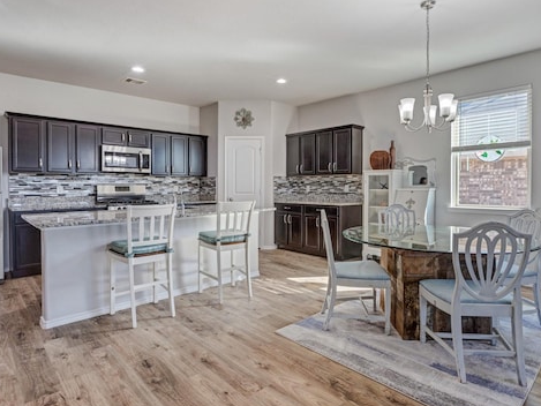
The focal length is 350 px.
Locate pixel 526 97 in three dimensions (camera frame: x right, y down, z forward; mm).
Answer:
(3009, -1241, 3883)

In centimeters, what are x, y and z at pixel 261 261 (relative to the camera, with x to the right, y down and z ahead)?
(-13, 89, 540)

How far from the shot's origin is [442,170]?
15.2ft

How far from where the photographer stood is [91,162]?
5.29 meters

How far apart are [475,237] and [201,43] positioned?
3245 mm

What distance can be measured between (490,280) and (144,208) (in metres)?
2.57

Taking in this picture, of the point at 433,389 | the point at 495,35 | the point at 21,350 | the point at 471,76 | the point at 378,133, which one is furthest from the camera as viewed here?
the point at 378,133

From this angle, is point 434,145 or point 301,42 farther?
point 434,145

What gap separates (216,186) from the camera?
6471 mm

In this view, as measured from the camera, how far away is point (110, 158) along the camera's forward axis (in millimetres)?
5463

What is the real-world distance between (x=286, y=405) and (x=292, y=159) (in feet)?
16.0

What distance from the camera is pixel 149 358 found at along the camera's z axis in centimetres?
250

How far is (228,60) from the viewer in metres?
4.23

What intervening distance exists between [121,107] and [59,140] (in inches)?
50.2

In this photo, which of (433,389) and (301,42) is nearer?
(433,389)

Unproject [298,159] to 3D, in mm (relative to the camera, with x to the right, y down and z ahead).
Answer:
(517, -802, 6307)

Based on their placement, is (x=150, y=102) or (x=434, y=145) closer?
(x=434, y=145)

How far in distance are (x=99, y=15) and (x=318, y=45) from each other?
2.16 m

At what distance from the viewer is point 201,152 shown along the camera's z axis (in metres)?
6.57

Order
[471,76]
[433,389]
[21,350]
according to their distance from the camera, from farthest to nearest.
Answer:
1. [471,76]
2. [21,350]
3. [433,389]

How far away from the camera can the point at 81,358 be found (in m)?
2.51

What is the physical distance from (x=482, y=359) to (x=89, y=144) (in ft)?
17.7

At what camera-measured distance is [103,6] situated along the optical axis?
2935mm
